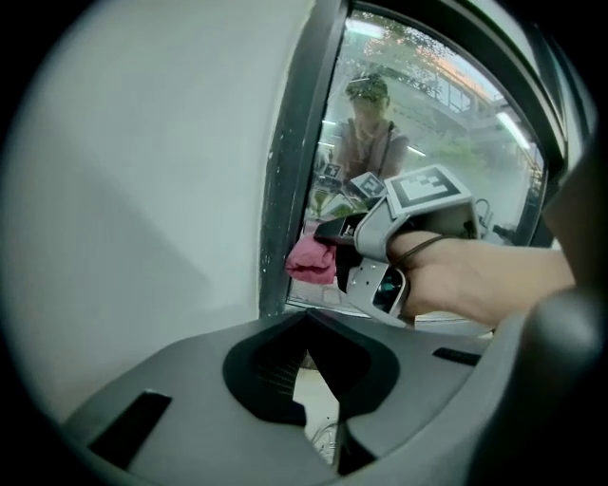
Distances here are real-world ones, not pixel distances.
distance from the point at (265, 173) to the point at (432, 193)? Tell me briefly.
Close to 165 millimeters.
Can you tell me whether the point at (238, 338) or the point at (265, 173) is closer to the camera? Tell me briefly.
The point at (238, 338), it seems.
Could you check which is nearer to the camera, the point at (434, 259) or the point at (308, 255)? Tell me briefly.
The point at (434, 259) is closer to the camera.
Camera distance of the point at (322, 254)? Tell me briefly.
Roughly 191 millimeters.
